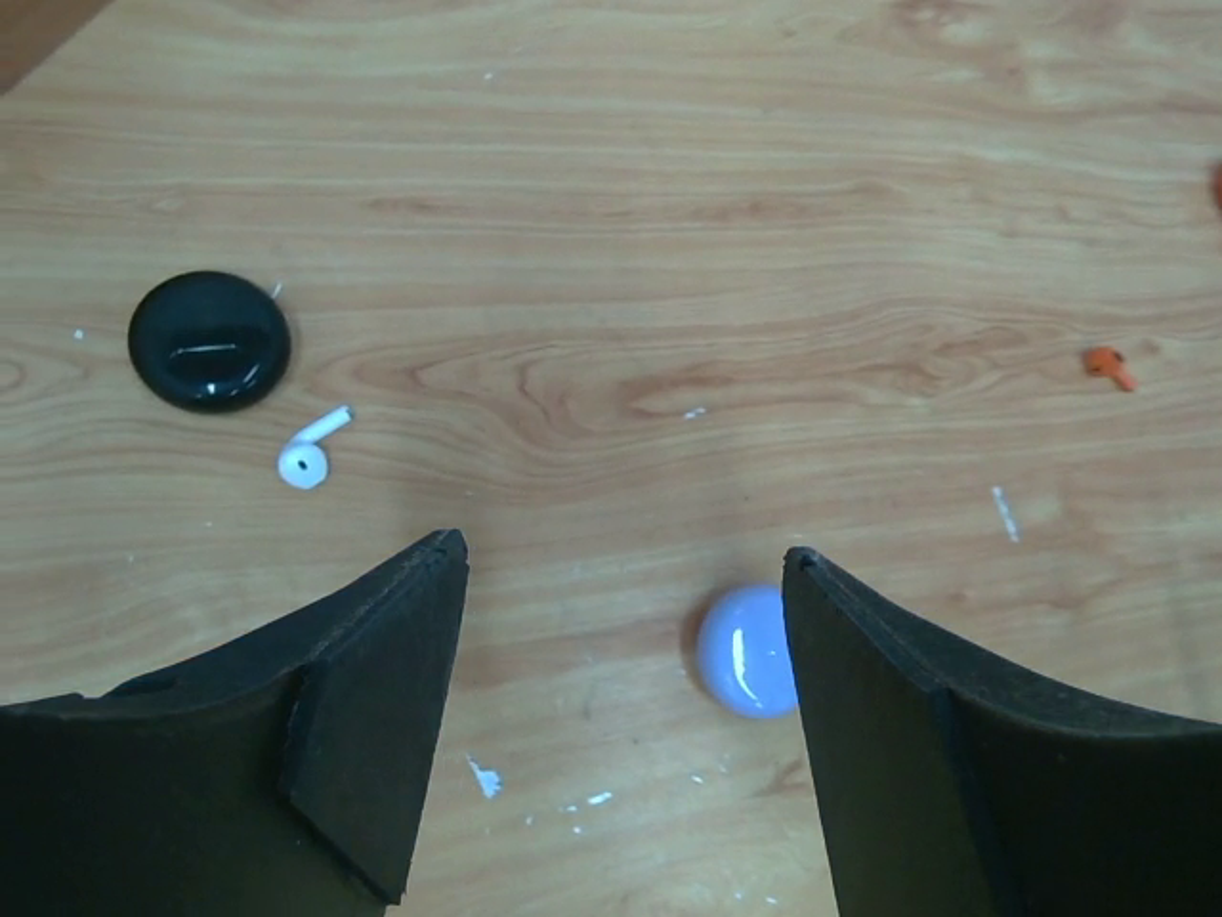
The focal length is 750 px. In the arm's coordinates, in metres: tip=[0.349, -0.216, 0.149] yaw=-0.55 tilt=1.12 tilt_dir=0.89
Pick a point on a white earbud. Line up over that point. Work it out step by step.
White earbud: at (302, 469)
Going straight down, the gripper lands at: (525, 594)
Error right in the image ≈ -0.082 m
Error up in the image ≈ 0.040 m
Image right, in the arm's axes = (cos(yaw), sin(yaw)) = (cos(-0.55), sin(-0.55)) = (0.853, -0.523)
Image up, in the arm's axes = (-sin(yaw), cos(yaw)) = (0.523, 0.853)
Move = error right * image right + error up * image up = -0.082 * (0.853, -0.523) + 0.040 * (0.523, 0.853) = (-0.049, 0.077) m
New position = tip + move = (0.349, -0.216) + (-0.049, 0.077) = (0.300, -0.139) m
Length of the move = sqrt((-0.049)^2 + 0.077^2) = 0.091 m
Lined up before the move (within 0.02 m)? 0.091 >= 0.02, so no
